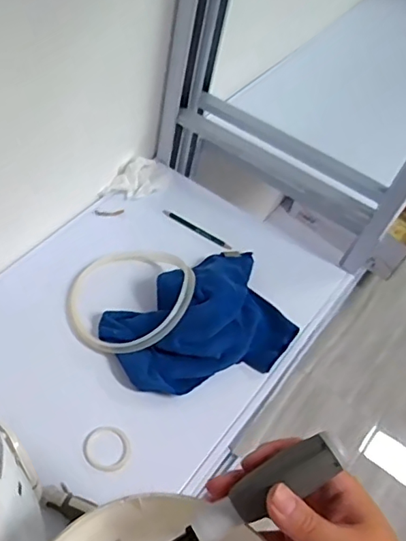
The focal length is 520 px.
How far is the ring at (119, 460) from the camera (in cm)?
63.2
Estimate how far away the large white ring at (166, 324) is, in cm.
74.3
